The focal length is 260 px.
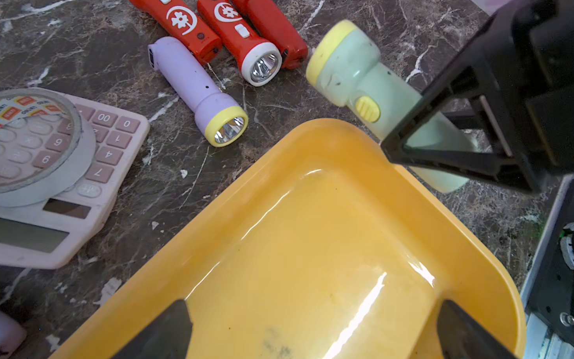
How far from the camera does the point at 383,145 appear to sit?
0.518ft

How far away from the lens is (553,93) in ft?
0.24

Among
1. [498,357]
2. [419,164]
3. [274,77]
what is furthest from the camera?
[274,77]

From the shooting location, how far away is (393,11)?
14.69 inches

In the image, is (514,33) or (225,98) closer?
(514,33)

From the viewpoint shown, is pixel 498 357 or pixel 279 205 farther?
pixel 279 205

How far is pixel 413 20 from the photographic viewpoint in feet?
1.22

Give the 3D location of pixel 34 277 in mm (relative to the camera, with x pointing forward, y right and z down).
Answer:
(246, -207, 75)

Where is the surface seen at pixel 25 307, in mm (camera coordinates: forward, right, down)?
(240, -207, 95)

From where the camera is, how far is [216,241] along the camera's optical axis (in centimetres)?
24.4

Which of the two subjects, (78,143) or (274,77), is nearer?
(78,143)

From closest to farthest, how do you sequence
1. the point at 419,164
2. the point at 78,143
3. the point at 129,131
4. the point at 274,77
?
the point at 419,164, the point at 78,143, the point at 129,131, the point at 274,77

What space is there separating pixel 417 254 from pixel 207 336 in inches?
8.35

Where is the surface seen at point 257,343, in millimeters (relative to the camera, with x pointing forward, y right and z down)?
(241, -24, 132)

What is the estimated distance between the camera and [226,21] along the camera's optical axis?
0.967ft

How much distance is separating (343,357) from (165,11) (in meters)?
0.37

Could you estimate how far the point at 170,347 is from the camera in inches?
3.49

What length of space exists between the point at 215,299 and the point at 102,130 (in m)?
0.18

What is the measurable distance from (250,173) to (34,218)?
17.3 cm

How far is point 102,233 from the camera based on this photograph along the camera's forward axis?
0.26 meters

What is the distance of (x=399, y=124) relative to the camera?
0.14m

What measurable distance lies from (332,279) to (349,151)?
0.12m

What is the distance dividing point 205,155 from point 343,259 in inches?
6.85
